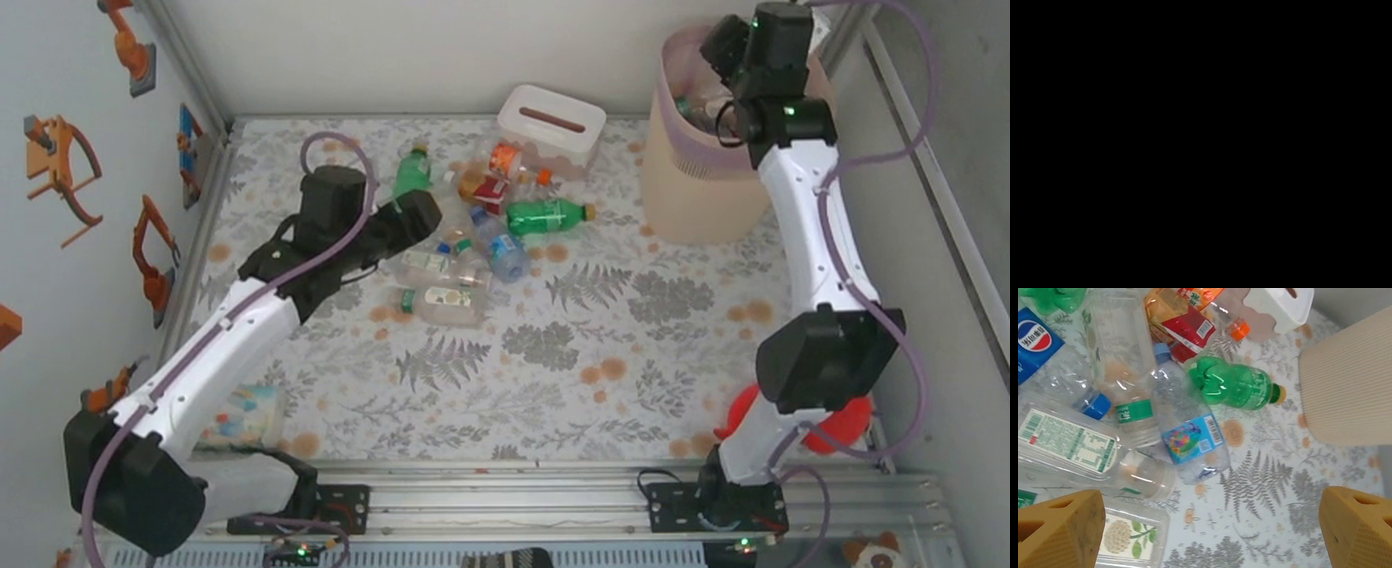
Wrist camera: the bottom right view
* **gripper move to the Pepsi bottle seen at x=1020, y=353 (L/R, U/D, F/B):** Left 151 millimetres, up 2 millimetres, forward 150 millimetres
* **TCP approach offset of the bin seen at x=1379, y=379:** 333 millimetres
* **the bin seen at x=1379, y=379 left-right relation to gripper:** Right
